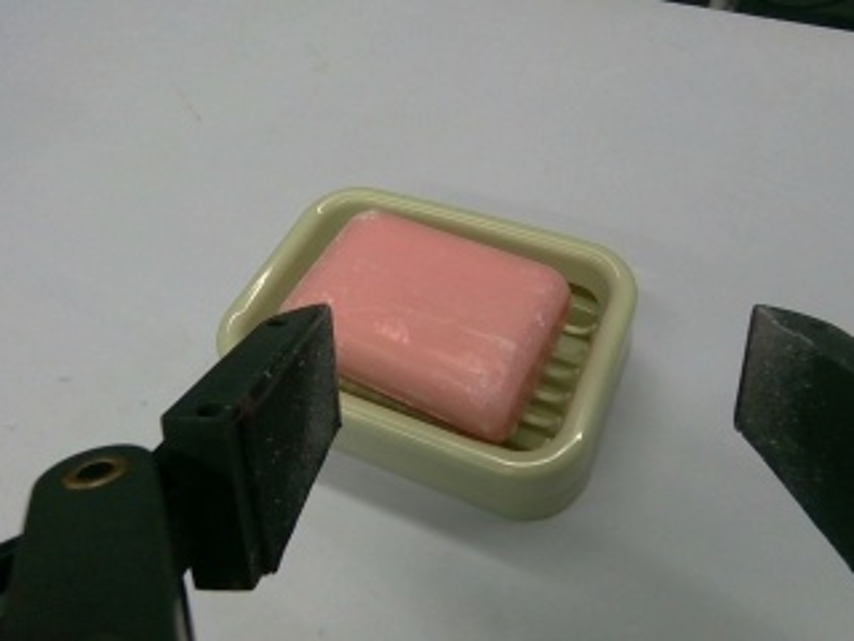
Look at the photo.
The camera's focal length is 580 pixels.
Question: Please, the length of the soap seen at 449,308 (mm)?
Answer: About 75 millimeters.

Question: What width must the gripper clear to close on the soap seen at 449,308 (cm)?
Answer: Close to 5.3 centimeters.

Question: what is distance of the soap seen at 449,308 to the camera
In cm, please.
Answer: 16.7 centimeters or so.

